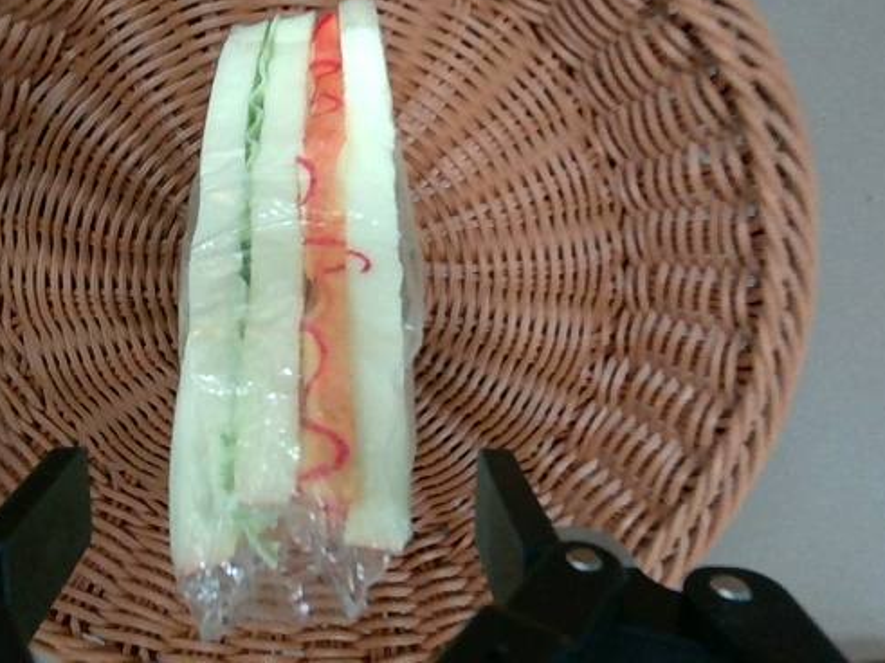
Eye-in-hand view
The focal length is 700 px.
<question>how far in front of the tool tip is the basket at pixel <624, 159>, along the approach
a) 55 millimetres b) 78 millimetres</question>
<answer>b</answer>
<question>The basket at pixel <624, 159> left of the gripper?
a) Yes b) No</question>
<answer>b</answer>
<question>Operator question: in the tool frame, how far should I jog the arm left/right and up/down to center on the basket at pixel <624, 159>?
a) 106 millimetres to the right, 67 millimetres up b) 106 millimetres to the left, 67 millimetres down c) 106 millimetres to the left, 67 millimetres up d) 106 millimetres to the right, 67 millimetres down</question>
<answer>a</answer>
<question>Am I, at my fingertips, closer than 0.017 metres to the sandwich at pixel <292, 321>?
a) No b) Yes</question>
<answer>a</answer>
